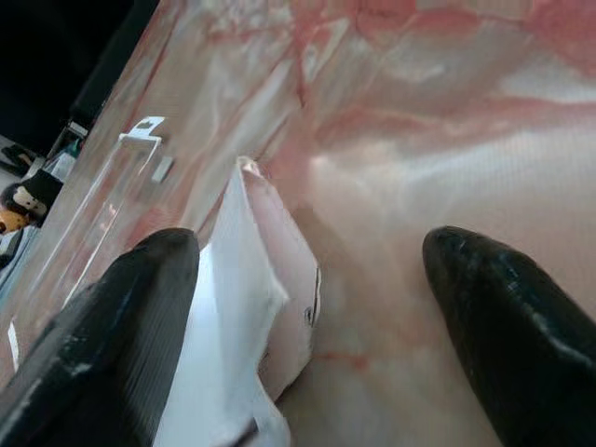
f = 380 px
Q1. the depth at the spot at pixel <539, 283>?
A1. 2.6 inches.

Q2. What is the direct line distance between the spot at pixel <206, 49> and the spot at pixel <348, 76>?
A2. 8.9 inches.

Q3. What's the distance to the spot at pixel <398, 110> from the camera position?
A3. 5.2 inches.

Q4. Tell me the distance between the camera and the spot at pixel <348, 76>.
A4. 6.4 inches.

